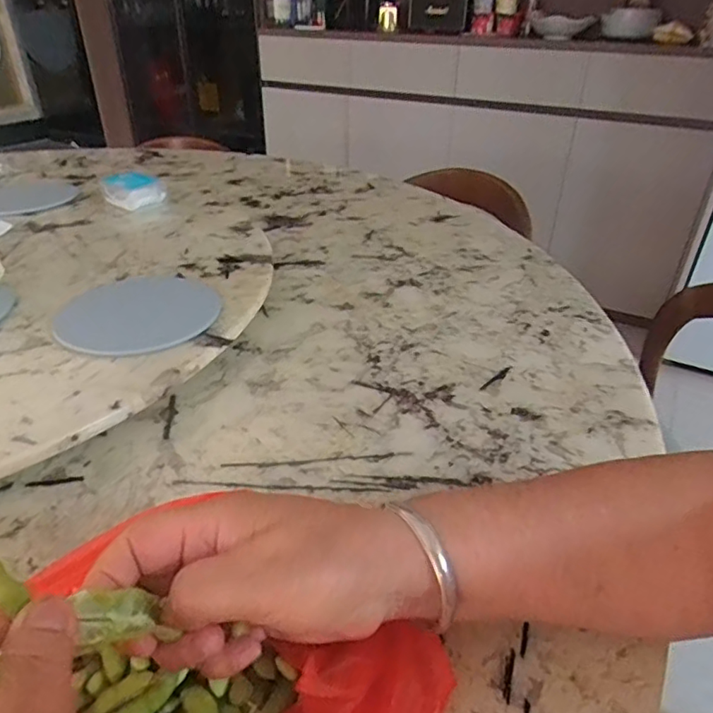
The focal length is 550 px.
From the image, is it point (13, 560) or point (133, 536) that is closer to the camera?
point (133, 536)

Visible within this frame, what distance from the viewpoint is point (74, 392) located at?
1.463 feet

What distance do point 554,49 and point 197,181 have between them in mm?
821

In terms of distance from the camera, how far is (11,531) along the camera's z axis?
37.6 centimetres

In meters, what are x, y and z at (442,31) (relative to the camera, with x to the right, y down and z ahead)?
(0.244, -0.925, 1.564)

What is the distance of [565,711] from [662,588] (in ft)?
0.264

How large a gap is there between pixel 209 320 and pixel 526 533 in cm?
37.0

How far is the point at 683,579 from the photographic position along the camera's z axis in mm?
277

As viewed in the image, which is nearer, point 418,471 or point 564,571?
point 564,571

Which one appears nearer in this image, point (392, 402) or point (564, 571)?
point (564, 571)

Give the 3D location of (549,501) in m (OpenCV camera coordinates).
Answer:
(0.100, 0.075, 0.285)

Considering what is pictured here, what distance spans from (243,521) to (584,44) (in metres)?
1.210

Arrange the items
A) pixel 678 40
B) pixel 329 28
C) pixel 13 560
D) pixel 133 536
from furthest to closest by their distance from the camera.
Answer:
pixel 329 28, pixel 678 40, pixel 13 560, pixel 133 536

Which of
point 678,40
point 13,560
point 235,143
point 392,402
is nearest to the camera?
point 13,560

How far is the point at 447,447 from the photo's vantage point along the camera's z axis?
0.442 m

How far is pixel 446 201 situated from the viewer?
2.891ft

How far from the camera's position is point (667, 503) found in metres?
0.287

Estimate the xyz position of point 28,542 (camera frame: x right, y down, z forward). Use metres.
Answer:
(-0.219, 0.124, 0.368)

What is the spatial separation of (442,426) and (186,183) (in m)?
0.747

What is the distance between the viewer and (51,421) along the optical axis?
1.361 feet

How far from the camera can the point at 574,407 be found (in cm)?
47.8

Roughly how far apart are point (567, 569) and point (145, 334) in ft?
1.352

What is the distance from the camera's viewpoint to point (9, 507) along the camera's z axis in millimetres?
391
